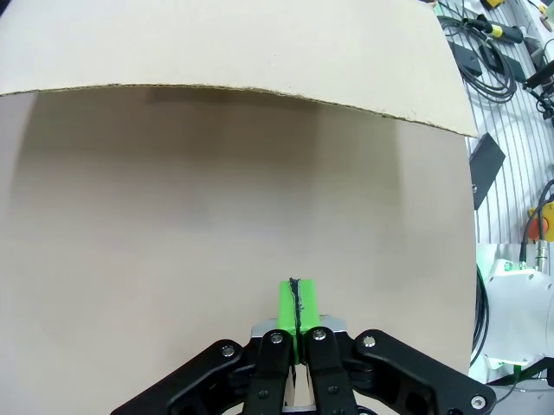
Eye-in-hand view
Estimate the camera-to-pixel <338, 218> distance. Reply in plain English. Approximately 10.0 inches.
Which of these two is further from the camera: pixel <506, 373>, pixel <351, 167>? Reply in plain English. pixel <506, 373>
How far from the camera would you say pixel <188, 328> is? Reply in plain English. Pixel <188, 328> sits about 8.6 inches away.
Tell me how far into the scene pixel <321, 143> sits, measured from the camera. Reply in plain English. It's 10.4 inches away.
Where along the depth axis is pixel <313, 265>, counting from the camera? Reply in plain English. I'd estimate 9.5 inches.
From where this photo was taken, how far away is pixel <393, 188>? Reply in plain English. The depth is 10.5 inches.
